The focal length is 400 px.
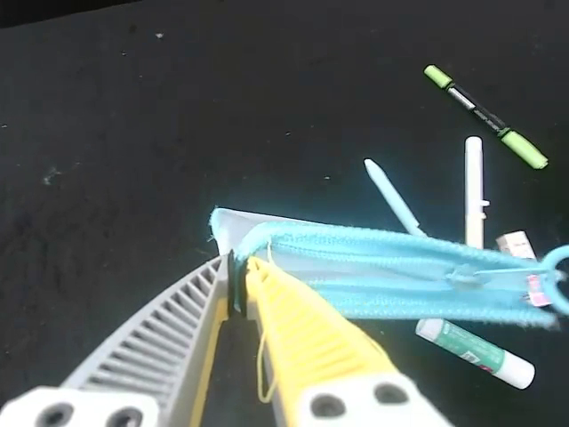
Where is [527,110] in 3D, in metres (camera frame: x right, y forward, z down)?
(0.235, 0.377, -0.090)

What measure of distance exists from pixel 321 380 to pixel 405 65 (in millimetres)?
389

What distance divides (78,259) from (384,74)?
13.14 inches

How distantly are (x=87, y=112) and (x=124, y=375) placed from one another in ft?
1.259

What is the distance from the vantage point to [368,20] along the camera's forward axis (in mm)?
435

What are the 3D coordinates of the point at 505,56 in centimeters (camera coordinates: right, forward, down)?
(23.0, 40.4, -15.1)

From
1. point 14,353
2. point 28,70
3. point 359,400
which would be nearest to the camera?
point 359,400

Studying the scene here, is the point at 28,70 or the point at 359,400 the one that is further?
the point at 28,70

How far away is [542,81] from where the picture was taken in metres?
0.389

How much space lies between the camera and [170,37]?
44.4cm

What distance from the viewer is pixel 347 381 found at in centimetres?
8.0

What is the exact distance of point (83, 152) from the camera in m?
0.390

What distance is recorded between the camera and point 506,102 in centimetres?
38.2

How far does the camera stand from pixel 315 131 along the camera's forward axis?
15.06 inches

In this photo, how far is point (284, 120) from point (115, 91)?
0.180 meters

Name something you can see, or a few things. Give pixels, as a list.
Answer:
- white stick [476, 349]
- small pale block [516, 242]

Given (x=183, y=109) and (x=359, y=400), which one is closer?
(x=359, y=400)

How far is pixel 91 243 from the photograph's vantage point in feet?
1.154
